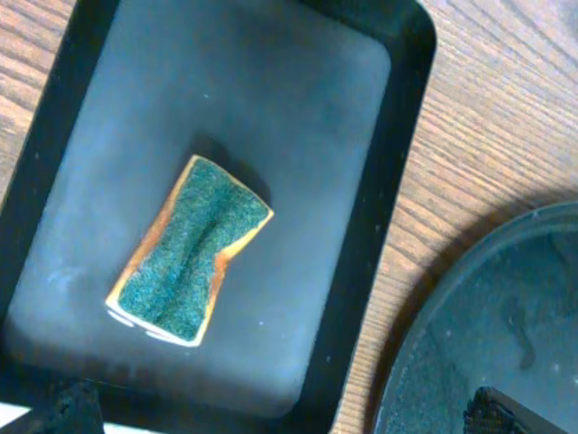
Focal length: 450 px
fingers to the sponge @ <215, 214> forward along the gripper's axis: 15.1 cm
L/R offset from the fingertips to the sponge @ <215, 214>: left by 3.7 cm
